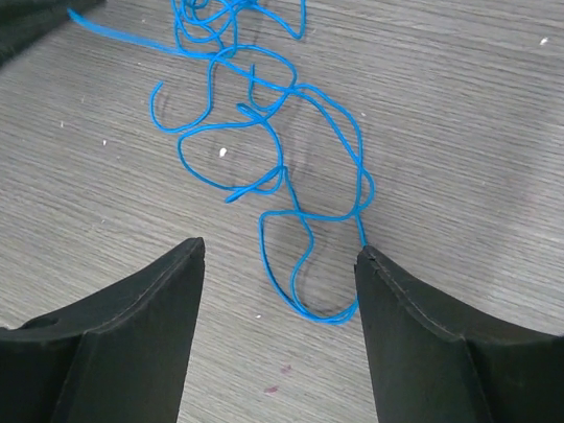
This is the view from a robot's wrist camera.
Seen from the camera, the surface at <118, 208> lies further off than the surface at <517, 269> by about 5.5 cm.
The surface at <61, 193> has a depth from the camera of 26.6 cm.
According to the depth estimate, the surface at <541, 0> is 19.1 cm from the camera.
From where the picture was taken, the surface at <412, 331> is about 8.6 cm away.
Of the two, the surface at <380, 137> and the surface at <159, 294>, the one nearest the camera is the surface at <159, 294>.
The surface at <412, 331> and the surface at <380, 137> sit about 14.5 cm from each other.
